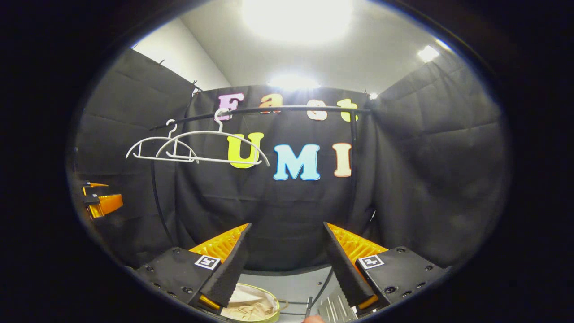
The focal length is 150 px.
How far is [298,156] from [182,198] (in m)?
1.094

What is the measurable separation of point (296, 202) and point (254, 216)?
34.4cm

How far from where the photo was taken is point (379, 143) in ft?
3.110

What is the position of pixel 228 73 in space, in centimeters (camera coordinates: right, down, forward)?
(-117.3, -200.1, 204.2)

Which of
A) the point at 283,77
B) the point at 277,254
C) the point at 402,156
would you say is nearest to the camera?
the point at 402,156

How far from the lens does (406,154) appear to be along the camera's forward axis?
0.686 m

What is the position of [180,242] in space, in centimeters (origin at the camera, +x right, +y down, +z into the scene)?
(-101.7, 83.1, 85.6)

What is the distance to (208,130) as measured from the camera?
1.106 m

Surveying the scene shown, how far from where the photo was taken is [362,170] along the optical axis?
999 mm

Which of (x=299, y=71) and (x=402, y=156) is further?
(x=299, y=71)

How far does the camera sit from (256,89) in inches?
46.31

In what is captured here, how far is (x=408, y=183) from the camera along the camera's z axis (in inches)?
25.59

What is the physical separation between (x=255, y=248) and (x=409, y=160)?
4.412ft

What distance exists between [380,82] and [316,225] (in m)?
3.096

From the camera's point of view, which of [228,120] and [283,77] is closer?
[228,120]

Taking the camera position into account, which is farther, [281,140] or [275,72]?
[275,72]

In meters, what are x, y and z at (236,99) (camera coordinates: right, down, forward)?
(-0.490, -0.690, 1.155)

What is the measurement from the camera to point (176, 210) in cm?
94.9

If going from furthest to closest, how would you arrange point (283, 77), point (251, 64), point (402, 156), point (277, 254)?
point (283, 77) > point (251, 64) > point (277, 254) > point (402, 156)

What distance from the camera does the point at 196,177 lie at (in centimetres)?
102.3

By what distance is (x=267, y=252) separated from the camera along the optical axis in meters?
0.969

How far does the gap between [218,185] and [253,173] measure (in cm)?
30.8

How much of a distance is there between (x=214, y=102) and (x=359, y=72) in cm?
251.2
